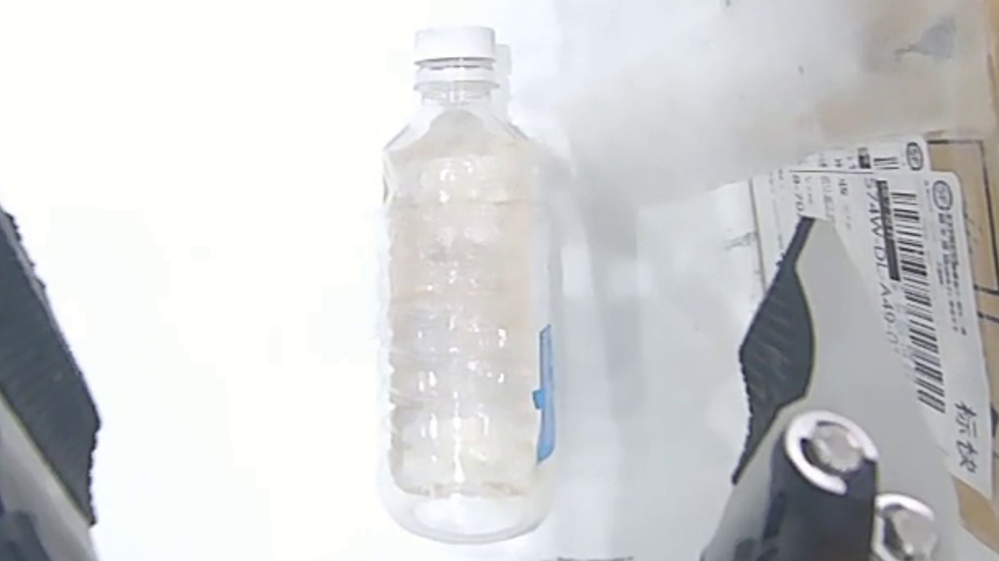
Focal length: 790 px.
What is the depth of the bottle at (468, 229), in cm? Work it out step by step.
True size ~ 18.3 cm
Endpoints: (467, 542), (470, 27)
Apparent size = sqrt((470 - 467)**2 + (542 - 27)**2) = 515 px
Distance = focal length * true size / apparent size = 790 * 18.3 / 515 = 28.1 cm
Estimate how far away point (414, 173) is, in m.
0.262
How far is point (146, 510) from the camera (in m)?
0.342
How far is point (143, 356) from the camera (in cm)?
33.8
